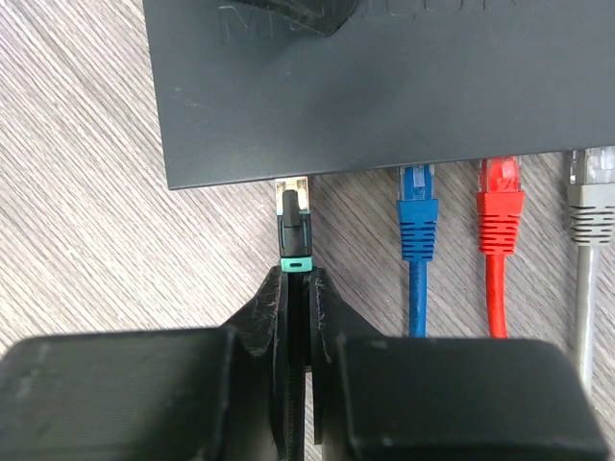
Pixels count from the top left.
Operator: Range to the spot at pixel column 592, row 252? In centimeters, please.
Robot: 13.9 cm
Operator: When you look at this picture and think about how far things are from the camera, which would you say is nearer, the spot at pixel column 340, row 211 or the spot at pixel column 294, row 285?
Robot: The spot at pixel column 294, row 285
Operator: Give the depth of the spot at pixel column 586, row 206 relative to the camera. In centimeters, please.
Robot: 13.3 cm
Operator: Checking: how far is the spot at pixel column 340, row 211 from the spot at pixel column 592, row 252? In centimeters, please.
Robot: 9.5 cm
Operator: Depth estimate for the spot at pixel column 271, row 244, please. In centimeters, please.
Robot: 15.2 cm
